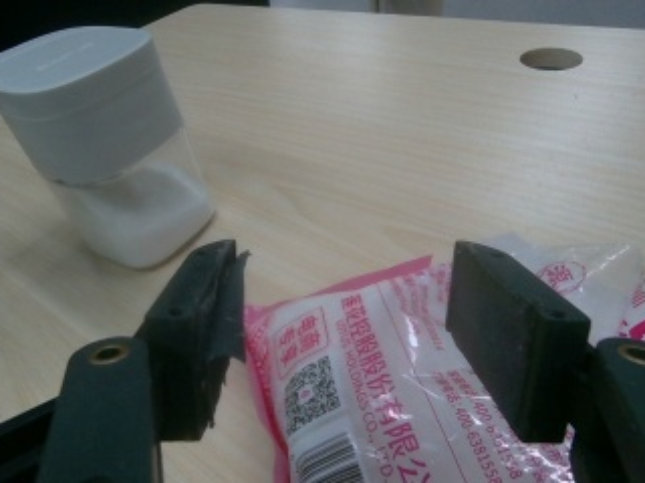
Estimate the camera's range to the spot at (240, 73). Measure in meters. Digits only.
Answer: 0.460
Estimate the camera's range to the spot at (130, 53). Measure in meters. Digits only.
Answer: 0.201
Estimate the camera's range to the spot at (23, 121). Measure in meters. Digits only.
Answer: 0.195
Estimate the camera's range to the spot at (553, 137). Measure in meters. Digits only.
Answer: 0.307
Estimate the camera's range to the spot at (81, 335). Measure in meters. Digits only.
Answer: 0.232
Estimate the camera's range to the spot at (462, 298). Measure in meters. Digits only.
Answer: 0.096
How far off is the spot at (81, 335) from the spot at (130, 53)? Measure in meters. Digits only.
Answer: 0.149
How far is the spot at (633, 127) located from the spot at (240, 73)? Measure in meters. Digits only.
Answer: 0.350
